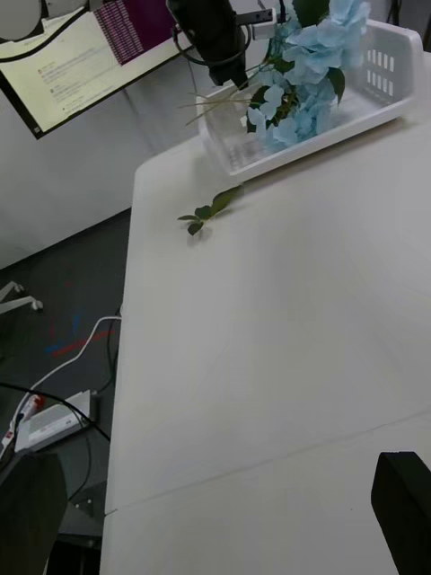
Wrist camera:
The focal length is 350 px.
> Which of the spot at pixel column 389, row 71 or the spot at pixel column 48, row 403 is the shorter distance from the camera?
The spot at pixel column 389, row 71.
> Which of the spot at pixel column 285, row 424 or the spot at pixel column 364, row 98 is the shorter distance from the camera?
The spot at pixel column 285, row 424.
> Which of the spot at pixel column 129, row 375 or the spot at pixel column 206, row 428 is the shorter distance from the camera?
The spot at pixel column 206, row 428.
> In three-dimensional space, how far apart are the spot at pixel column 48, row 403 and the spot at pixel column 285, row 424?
153.0 centimeters.
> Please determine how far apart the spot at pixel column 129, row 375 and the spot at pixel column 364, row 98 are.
69.3 centimeters.
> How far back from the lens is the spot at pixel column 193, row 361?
43.0 centimeters.
